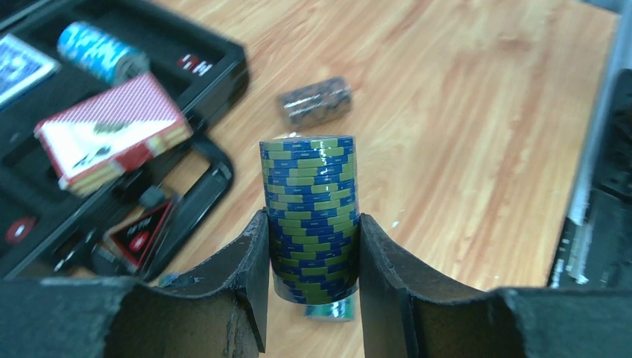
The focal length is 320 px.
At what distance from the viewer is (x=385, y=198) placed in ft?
1.015

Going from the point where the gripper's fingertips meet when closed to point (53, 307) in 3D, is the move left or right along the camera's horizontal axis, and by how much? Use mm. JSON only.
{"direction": "left", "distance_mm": 26}

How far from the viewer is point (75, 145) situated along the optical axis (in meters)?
0.232

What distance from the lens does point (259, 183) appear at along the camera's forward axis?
309 mm

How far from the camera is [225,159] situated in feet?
0.954

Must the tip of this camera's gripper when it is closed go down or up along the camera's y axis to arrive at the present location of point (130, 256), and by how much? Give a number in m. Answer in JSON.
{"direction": "down", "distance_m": 0.037}

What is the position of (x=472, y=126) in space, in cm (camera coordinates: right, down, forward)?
(16.7, -6.2, 35.7)

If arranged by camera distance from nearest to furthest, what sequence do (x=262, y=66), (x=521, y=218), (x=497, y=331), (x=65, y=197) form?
(x=497, y=331), (x=65, y=197), (x=521, y=218), (x=262, y=66)

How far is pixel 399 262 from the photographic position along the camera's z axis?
0.294 ft

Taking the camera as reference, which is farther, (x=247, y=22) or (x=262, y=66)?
(x=247, y=22)

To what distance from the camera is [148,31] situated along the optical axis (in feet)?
1.153

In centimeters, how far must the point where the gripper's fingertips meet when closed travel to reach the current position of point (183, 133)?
16.2

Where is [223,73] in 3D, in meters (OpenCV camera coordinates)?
(-0.092, -0.102, 0.303)

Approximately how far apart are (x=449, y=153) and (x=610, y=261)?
0.172m

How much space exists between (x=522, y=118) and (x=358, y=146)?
0.200m

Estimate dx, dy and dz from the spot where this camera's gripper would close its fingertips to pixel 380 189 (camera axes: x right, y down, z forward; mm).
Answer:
(58, -10, 164)

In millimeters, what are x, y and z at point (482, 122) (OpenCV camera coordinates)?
(181, -67, 361)

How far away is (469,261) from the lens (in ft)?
0.937

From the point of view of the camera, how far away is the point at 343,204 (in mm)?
124

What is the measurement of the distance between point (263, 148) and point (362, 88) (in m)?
0.276

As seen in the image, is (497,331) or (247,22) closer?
(497,331)

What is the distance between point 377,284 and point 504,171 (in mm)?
296

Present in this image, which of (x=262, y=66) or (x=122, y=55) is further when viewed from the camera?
(x=262, y=66)

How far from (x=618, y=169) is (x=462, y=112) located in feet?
0.553

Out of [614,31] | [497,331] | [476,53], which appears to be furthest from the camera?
[614,31]

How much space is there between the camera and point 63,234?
8.81 inches

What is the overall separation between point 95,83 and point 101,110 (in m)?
0.059
